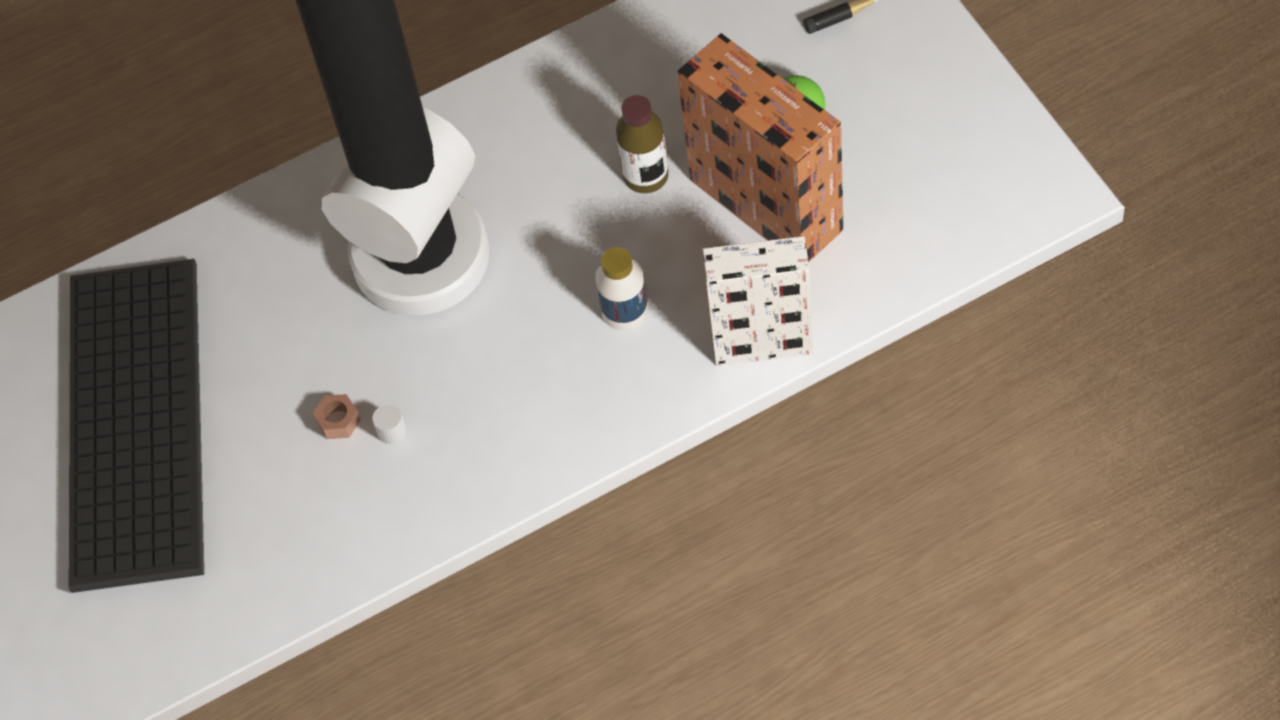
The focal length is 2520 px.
From the viewpoint of this photo, the surface at (149, 470) is 248 cm away.
Of the pair the surface at (579, 666) and the keyboard at (135, 427), the one farther out is the surface at (579, 666).
The cap at (389, 424) is at a depth of 246 cm.
As far as I can tell, the nut at (331, 407) is 250 cm from the camera.
